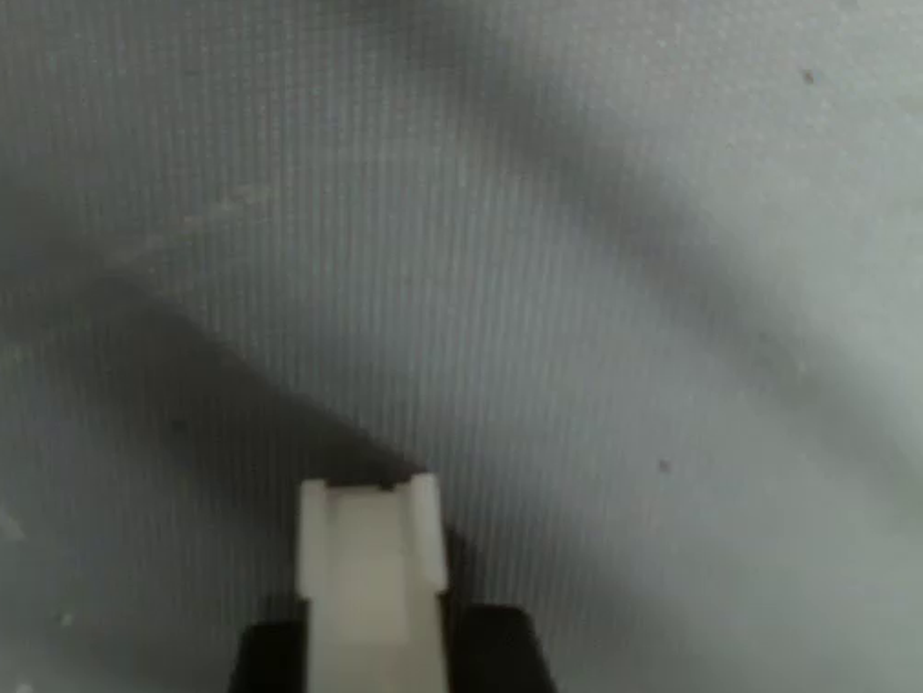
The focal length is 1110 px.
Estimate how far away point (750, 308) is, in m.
0.093
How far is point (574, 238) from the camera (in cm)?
9.1
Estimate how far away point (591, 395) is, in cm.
9.8
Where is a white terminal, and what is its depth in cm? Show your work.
Location: (371, 565)
Opposite edges: (302, 595), (441, 593)
Apparent size = √((441 - 302)² + (595 - 593)²) = 139 px
Real size ≈ 1.2 cm
Depth = focal length × real size / apparent size = 1110 × 1.2 / 139 = 9.6 cm
